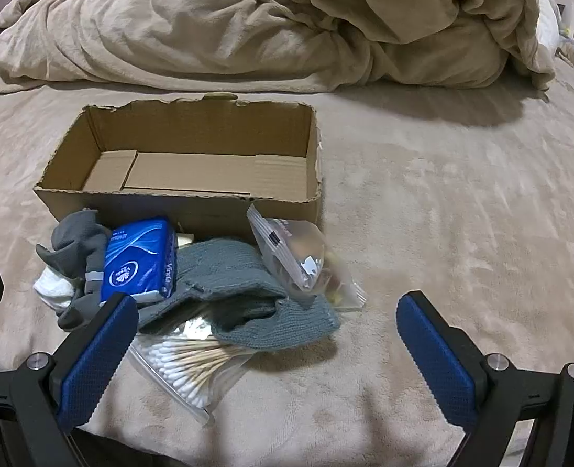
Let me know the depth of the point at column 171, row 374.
The distance from the camera to the point at column 171, row 374 comes out to 20 centimeters.
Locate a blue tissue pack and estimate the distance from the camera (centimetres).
column 140, row 258, 22 centimeters
